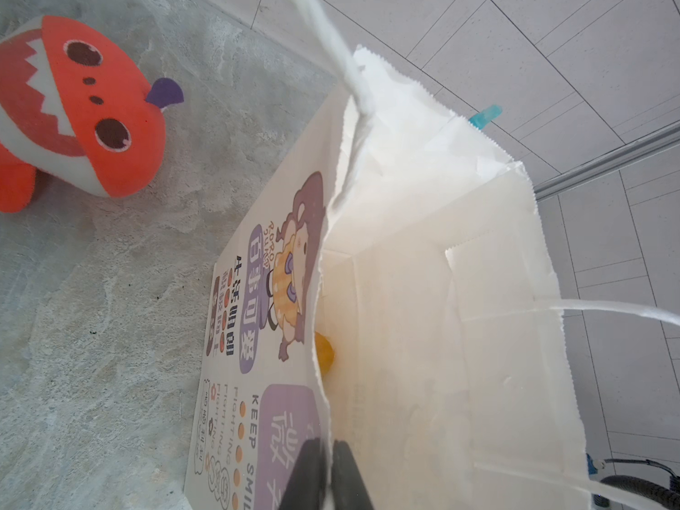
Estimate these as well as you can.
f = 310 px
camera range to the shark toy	20.8 centimetres
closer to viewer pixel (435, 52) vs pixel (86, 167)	Pixel (86, 167)
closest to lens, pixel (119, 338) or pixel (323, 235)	Pixel (323, 235)
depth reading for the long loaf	Not in view
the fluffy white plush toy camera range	Not in this picture
